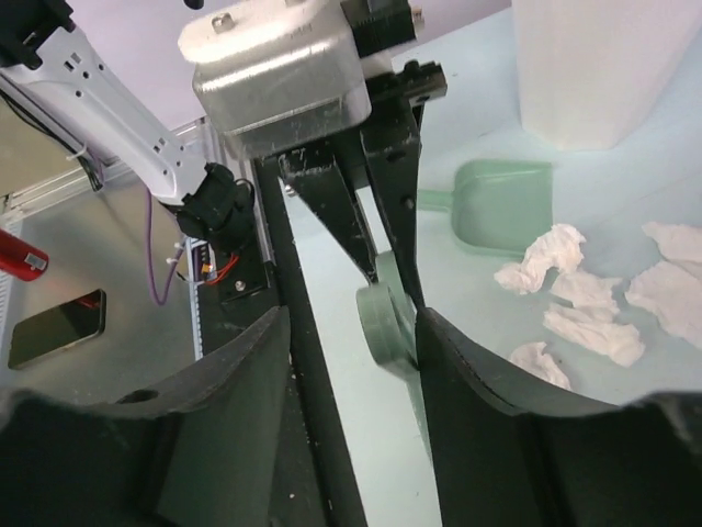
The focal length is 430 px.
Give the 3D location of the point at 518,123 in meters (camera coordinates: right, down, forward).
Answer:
(0.234, -0.206, 0.614)

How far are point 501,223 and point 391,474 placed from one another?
0.33m

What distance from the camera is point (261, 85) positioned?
0.11 metres

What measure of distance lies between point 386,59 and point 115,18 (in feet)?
2.24

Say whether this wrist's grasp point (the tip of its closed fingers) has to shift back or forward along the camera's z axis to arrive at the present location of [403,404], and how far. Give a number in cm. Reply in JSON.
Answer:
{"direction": "forward", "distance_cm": 32.6}

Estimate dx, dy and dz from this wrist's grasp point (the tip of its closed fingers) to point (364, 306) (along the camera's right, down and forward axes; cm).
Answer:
(0.4, -0.4, -0.9)

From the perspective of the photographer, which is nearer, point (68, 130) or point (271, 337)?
point (271, 337)

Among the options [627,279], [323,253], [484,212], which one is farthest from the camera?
[323,253]

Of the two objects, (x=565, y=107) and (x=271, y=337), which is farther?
(x=565, y=107)

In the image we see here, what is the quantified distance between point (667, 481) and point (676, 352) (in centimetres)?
49.8

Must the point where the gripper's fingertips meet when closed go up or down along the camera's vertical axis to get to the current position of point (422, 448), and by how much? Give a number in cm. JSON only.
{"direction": "down", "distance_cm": 17.4}

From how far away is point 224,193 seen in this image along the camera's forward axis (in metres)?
0.53

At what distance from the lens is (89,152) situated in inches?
29.94

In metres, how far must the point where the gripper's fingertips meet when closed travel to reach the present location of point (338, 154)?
0.07

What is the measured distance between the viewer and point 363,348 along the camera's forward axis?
51.9cm

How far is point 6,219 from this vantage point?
32.92 inches

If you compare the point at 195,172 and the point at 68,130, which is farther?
the point at 68,130

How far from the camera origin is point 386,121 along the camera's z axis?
17.4 cm

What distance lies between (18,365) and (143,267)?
234 millimetres

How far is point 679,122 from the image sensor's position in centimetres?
54.6

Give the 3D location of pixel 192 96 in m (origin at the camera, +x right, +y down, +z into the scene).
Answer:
(-0.299, -0.312, 0.780)

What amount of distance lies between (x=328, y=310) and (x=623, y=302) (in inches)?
13.38

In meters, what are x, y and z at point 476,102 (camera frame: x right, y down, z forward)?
(0.185, -0.251, 0.654)

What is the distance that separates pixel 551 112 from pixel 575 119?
0.096ft

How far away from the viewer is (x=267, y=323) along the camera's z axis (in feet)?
0.41

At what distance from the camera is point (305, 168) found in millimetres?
183

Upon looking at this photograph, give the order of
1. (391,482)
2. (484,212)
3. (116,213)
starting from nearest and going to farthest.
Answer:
(391,482), (484,212), (116,213)
